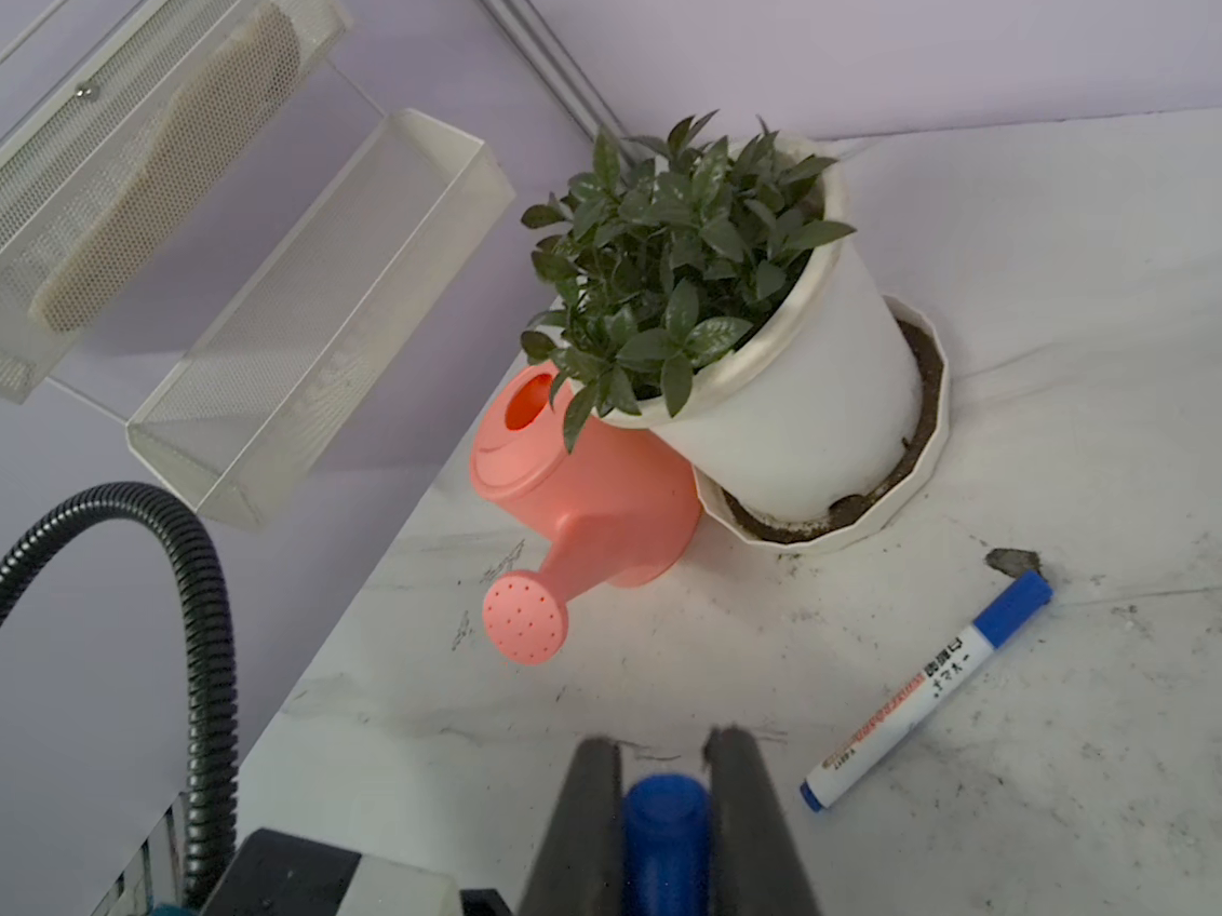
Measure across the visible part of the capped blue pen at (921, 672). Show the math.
Actual size ~ 14.2 cm
Opposite edges: (801, 790), (1037, 560)
Size in the image = sqrt((1037 - 801)**2 + (790 - 560)**2) = 330 px
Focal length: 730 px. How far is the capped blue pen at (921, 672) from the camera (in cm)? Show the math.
Distance from the camera = focal length * actual size / size in the image = 730 * 14.2 / 330 = 31.4 cm
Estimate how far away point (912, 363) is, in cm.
39.6
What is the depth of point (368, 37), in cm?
64.9
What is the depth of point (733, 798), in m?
0.080
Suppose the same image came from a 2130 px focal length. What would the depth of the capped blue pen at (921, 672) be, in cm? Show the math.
Distance from the camera = focal length * actual size / size in the image = 2130 * 14.2 / 330 = 91.7 cm
